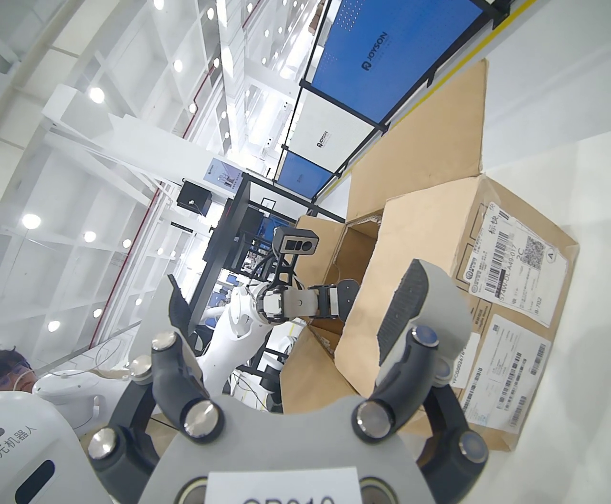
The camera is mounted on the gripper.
### From pixel (287, 406), how far is the box at (415, 224)?
33.4 centimetres

### In this picture, how far from the camera is the box at (415, 224)?
24.4 centimetres

### Which is nearest the camera out of pixel (476, 255) and pixel (287, 406)?
Pixel (476, 255)

